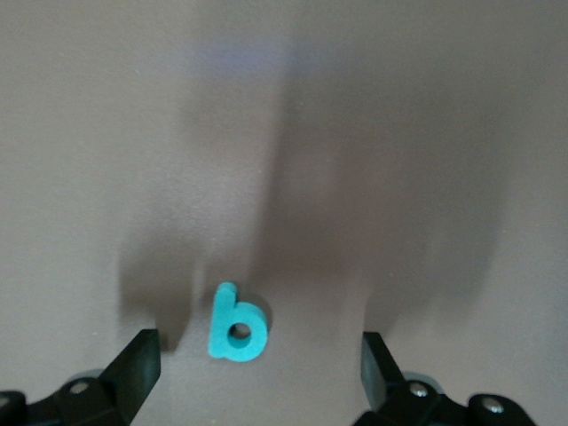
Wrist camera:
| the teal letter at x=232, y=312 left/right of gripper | Left. |
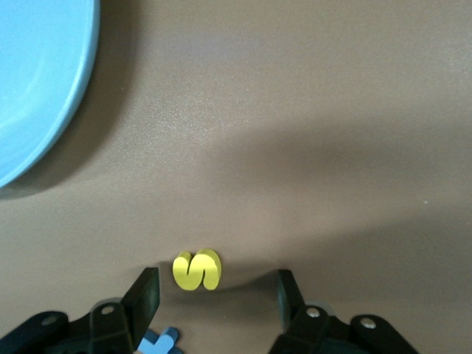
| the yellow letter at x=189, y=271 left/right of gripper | Left. |
